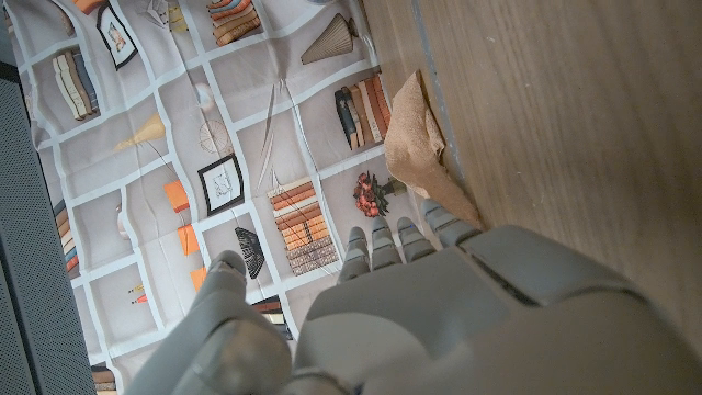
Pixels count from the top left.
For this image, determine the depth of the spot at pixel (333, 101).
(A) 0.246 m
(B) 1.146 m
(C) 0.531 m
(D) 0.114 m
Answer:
C
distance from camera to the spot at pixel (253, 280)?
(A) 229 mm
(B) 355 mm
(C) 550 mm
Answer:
C
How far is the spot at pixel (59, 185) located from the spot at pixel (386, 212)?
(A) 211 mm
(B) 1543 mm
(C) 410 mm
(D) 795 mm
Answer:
D
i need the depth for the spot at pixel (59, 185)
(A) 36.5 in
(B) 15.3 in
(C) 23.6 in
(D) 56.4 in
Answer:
C
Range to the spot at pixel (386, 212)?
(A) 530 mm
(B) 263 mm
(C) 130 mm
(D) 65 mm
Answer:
A
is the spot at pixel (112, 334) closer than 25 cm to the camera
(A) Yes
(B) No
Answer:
B
